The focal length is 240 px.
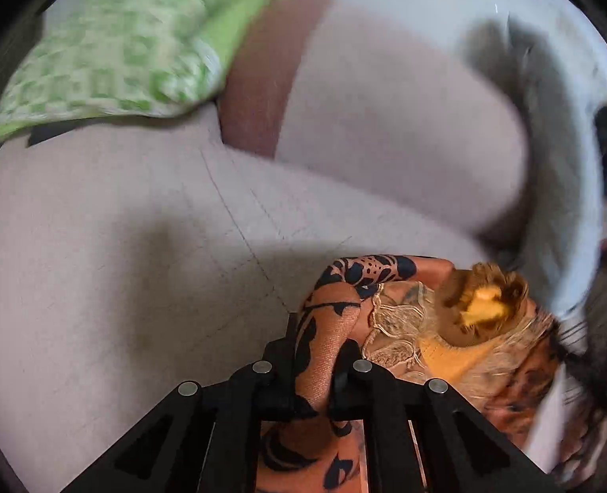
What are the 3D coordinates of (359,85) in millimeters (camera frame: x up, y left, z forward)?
(196, -68, 250)

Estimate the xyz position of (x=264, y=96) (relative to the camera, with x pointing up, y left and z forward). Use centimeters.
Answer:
(18.3, 4.8, 26.0)

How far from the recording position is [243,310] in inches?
8.08

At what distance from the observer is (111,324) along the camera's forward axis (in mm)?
156

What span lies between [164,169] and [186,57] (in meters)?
0.144

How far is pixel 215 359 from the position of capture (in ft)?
0.583

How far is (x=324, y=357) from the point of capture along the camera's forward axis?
0.265 ft

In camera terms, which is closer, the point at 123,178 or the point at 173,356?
the point at 173,356

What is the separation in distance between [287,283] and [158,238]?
0.435ft

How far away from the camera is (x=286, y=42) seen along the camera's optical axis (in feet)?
0.750

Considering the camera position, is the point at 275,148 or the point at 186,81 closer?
the point at 186,81

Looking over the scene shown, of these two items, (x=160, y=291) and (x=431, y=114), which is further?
(x=431, y=114)

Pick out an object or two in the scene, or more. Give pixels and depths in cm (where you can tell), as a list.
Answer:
- small orange garment (391, 335)
- beige sofa seat (109, 263): 17.9 cm

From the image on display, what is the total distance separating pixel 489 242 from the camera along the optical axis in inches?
13.89

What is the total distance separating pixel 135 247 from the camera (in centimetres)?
19.5

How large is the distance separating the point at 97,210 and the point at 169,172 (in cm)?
9.6

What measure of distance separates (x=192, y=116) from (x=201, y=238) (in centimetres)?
20.6

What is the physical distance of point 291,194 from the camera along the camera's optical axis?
0.290 meters
